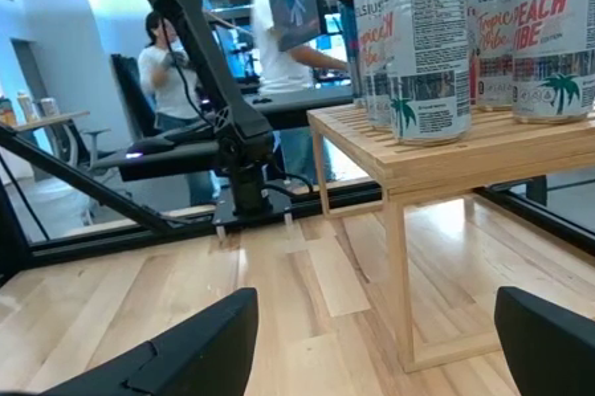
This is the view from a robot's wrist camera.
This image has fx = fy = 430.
Question: How far is it from the fingertips to the can at pixel (558,12)? [m] Tell me briefly.
Answer: Looks like 0.275 meters.

Question: Do we move right or left to line up with the canned beverage at pixel (501,9)? Tell me briefly.
Answer: Right!

Question: How far ahead, along the approach direction, is the canned beverage at pixel (501,9) from the gripper fingers? [m] Tell me briefly.
Answer: About 0.312 meters.

